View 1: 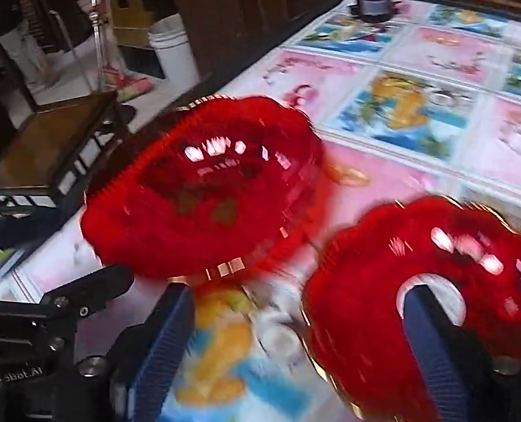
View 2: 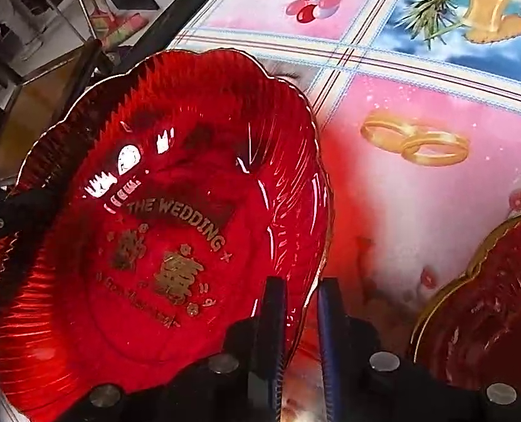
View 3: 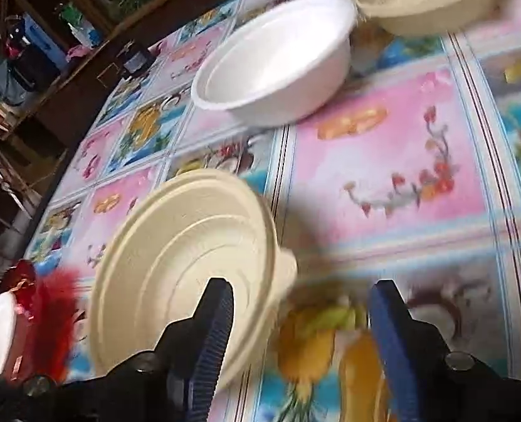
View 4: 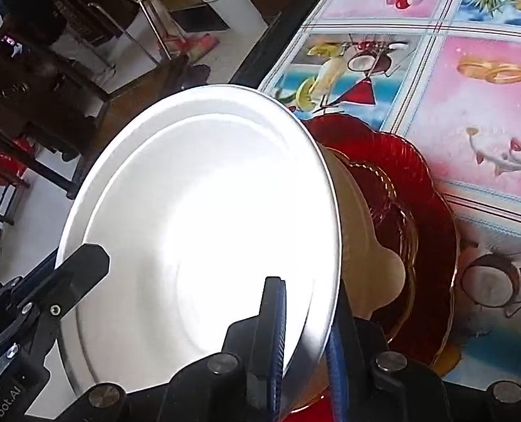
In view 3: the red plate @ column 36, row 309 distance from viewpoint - 31.3cm.
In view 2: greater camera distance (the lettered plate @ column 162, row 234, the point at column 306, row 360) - The lettered plate @ column 162, row 234.
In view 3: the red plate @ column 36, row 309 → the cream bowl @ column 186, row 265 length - 20.2cm.
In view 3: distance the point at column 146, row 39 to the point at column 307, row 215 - 148.6cm.
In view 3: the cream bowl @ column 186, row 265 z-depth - 22.2cm.
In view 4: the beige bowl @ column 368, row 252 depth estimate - 13.2cm.
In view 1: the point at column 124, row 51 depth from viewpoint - 231.4cm.
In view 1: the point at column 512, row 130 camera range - 31.4cm.
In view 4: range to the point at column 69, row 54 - 279.6cm.
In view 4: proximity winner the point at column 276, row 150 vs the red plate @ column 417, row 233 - The point at column 276, row 150.
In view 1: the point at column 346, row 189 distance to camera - 33.0cm.
